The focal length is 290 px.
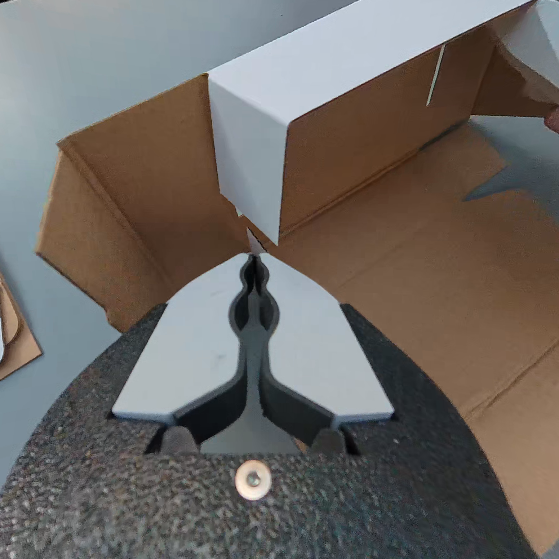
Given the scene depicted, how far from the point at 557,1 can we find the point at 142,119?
16.6 centimetres

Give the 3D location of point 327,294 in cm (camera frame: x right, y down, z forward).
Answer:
(1.5, 0.5, 10.0)

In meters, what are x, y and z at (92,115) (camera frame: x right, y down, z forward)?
(-0.141, -0.121, 0.205)

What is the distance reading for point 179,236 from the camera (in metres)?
0.15

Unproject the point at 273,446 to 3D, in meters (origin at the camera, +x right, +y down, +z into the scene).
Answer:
(-0.005, 0.094, 0.162)

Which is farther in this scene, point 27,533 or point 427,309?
point 427,309

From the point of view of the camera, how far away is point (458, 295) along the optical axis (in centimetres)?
20.1

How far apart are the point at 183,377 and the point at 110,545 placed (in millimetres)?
32

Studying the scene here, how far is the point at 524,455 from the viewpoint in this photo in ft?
0.57

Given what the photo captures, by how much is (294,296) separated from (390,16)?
116 mm

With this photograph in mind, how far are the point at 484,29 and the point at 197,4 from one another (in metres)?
0.22

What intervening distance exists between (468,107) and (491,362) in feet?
0.60

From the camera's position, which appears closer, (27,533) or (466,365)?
(27,533)

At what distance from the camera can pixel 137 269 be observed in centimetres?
12.7

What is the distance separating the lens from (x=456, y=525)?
0.152 ft

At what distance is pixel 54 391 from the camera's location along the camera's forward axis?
0.15 m

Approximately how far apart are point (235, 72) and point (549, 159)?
26.1cm

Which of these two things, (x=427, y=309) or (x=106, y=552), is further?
(x=427, y=309)

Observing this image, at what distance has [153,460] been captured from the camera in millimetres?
49

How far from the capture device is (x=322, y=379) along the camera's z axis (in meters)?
0.07

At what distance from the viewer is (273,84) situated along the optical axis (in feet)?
0.33
